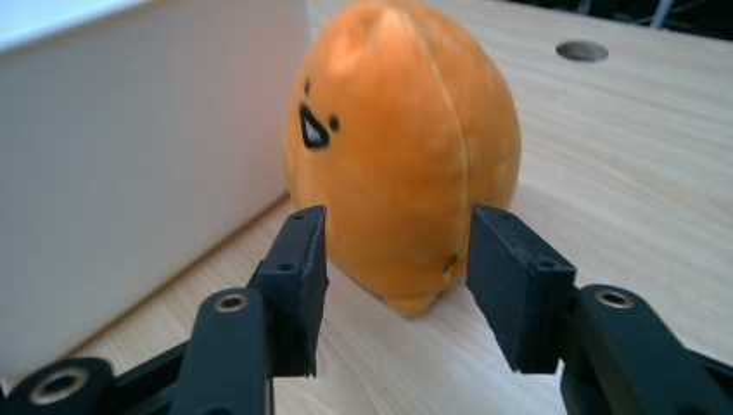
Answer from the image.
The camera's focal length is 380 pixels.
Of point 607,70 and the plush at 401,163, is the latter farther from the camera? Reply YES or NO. NO
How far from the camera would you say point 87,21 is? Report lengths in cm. 13.5 cm
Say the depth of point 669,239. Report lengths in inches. 8.7 in
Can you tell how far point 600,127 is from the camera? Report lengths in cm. 30.2 cm
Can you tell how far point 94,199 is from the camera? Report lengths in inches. 6.6 in
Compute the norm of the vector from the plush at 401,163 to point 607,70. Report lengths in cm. 33.3 cm
